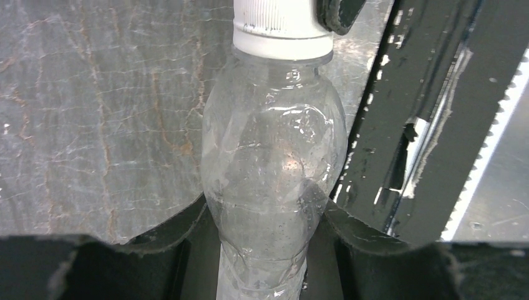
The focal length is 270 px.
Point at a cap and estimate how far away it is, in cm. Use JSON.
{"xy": [278, 30], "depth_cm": 7.0}
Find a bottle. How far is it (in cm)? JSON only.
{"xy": [274, 137], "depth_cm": 8.3}
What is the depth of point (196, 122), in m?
0.23
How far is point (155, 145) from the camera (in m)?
0.23
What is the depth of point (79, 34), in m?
0.21
